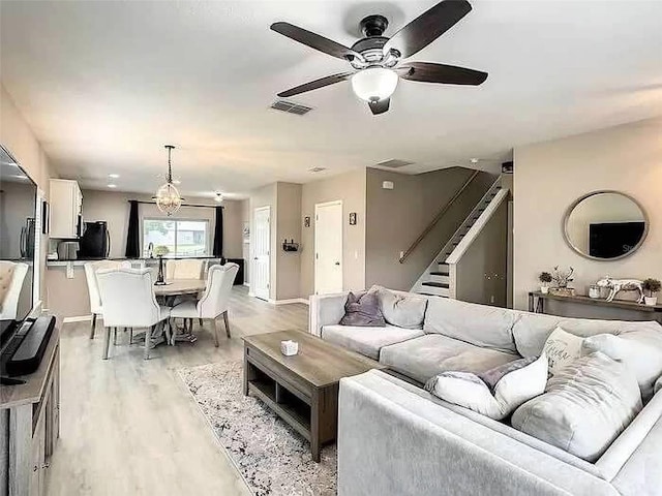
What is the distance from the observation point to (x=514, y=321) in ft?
9.63

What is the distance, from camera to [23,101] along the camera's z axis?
128 inches

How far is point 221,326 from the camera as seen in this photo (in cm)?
564

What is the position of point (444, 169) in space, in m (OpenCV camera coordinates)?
(2.17, -1.49, 7.24)

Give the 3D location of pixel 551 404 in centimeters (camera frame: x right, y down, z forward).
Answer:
(71, 51, 122)

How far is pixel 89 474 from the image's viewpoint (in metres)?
2.13

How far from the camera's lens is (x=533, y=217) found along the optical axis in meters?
4.57

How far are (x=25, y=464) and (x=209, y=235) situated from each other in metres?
10.1

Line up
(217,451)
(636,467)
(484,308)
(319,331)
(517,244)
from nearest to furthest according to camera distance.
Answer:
(636,467) → (217,451) → (484,308) → (319,331) → (517,244)

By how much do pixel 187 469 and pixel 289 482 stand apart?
0.61 meters

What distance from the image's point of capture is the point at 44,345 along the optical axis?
6.22 feet

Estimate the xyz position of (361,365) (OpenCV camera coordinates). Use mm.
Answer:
(209, 804, 2590)

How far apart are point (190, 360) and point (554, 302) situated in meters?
4.16

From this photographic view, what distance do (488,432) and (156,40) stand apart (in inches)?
102

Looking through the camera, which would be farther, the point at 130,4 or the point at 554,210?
the point at 554,210

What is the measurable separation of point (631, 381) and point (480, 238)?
4.37 metres

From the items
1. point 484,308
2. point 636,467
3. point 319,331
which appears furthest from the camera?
point 319,331

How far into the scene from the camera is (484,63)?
2521 mm

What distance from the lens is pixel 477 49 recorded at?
92.2 inches

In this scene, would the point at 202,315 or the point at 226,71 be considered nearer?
the point at 226,71

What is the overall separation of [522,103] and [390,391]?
2895 mm

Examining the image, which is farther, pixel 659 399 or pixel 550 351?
pixel 550 351

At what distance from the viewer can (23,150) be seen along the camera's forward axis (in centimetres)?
374
